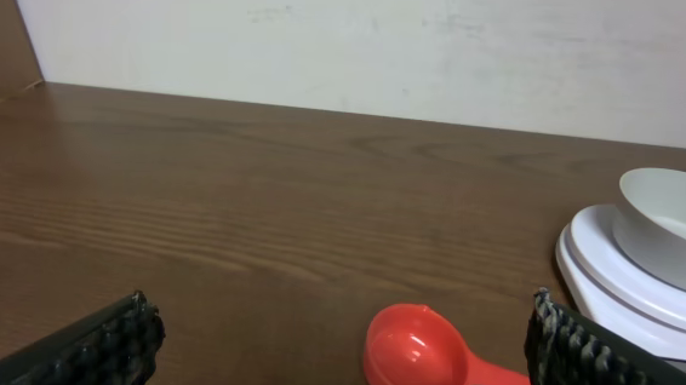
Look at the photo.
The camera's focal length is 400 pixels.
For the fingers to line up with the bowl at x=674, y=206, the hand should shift 27.4 centimetres to the right.
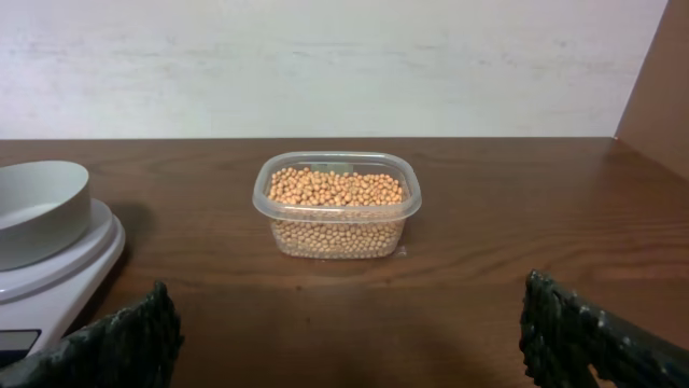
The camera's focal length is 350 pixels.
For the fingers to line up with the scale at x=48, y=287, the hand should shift 23.4 centimetres to the left.
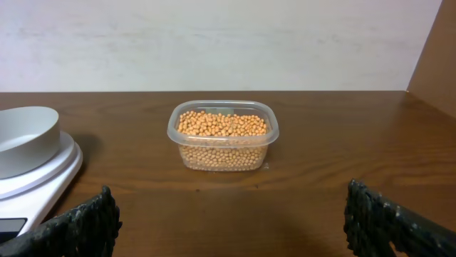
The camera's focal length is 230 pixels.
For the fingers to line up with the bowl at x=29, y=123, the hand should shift 28.0 centimetres to the left.
